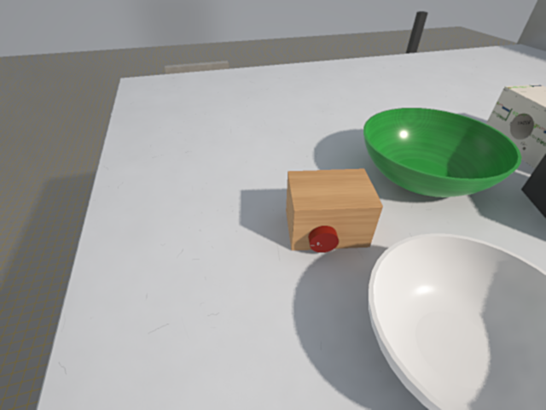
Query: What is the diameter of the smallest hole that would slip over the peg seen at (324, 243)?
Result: 26 mm.
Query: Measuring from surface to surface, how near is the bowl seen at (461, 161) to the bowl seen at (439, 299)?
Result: 68 mm.
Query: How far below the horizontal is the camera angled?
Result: 41 degrees.
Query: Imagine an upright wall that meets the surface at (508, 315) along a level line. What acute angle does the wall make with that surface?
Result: 47 degrees.
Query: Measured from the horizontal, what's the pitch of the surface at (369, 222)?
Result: 90 degrees.
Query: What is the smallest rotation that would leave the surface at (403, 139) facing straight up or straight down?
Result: 45 degrees.
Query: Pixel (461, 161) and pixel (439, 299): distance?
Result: 212 mm.
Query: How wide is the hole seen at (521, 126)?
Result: 34 mm.
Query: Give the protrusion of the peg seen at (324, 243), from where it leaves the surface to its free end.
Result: 9 mm.
